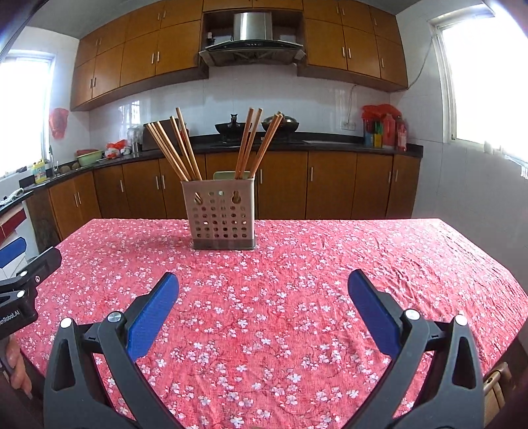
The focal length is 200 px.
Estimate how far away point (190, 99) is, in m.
1.726
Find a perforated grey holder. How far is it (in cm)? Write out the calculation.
Pixel: (220, 218)
Endpoints: (187, 216), (254, 214)
Span in pixels = sqrt((254 - 187)^2 + (216 - 214)^2) = 67 px
True span ≈ 12.9 cm
Depth = focal length * true span / span in pixels = 200 * 12.9 / 67 = 38.5 cm
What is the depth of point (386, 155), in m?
1.449
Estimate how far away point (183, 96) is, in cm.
170.6
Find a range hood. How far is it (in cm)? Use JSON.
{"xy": [251, 45], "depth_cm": 120.2}
